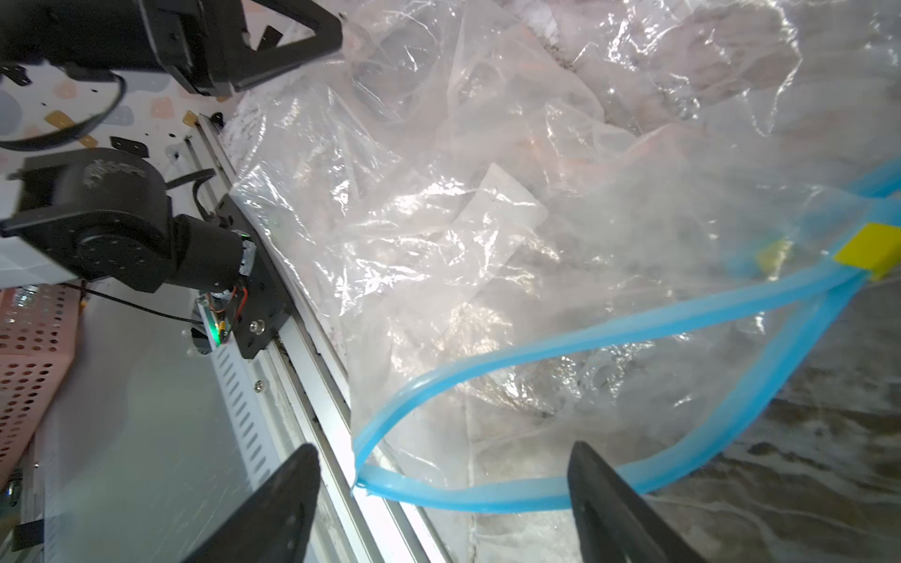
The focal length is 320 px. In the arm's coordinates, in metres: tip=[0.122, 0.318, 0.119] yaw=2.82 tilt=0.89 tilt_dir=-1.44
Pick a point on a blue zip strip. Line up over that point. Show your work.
Blue zip strip: at (511, 495)
Spot straight below the gripper: (529, 426)
Gap right in the image ≈ -0.009 m
Gap up in the image ≈ -0.030 m
Image right, in the arm's axes = (cos(yaw), sin(yaw)) = (cos(2.82), sin(2.82)) = (-0.949, 0.316)
Image up, in the arm's axes = (-sin(yaw), cos(yaw)) = (-0.316, -0.949)
Move = gap right * image right + gap up * image up = -0.009 * (-0.949, 0.316) + (-0.030) * (-0.316, -0.949) = (0.018, 0.026) m
New position = tip + move = (0.122, 0.318) + (0.018, 0.026) = (0.140, 0.344) m
Distance to move = sqrt(0.018^2 + 0.026^2) = 0.032 m
Lined up before moving (within 0.02 m)? 0.032 >= 0.02, so no
